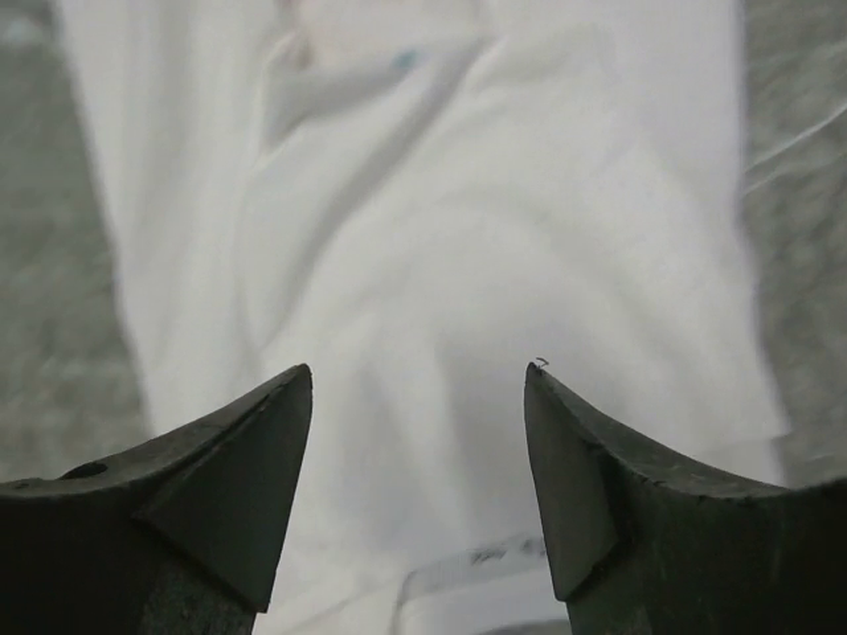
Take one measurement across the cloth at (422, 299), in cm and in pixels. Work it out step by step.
Real size: about 27.5 cm
Edges: (127, 332), (747, 263)
Apparent size = sqrt((747 - 127)^2 + (332 - 263)^2) = 624 px
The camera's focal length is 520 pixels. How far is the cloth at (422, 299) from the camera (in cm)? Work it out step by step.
Distance = focal length * real size / apparent size = 520 * 27.5 / 624 = 22.9 cm
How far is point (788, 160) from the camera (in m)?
0.205
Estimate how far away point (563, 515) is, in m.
0.104
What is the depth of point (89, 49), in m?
0.217
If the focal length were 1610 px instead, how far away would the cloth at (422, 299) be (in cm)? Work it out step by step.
Distance = focal length * real size / apparent size = 1610 * 27.5 / 624 = 71.0 cm
